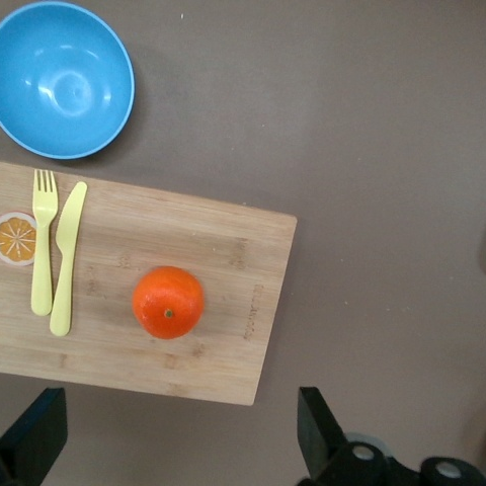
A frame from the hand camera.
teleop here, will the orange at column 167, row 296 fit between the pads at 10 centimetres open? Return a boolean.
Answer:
true
